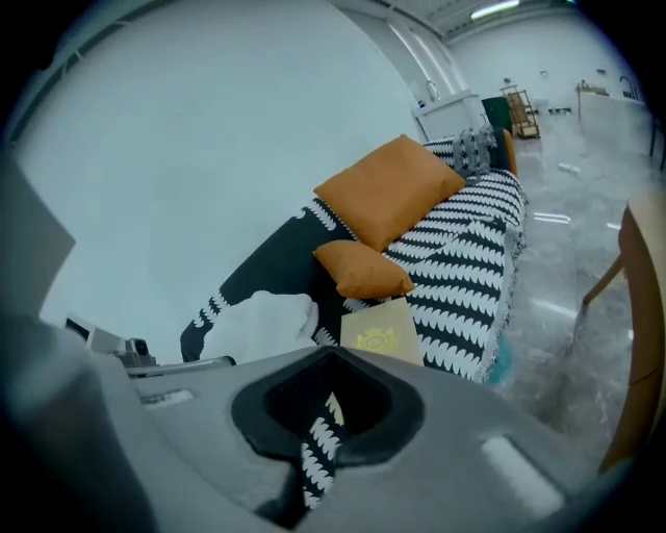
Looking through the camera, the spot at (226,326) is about 302 mm away.
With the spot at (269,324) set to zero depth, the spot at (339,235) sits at 345 mm.
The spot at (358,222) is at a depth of 534 mm.
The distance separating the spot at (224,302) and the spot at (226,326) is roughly 267 mm.
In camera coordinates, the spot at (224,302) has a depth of 509 mm.
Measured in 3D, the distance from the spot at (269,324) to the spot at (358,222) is 422 mm.
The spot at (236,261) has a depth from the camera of 564 mm.
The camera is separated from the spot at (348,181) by 553 mm.
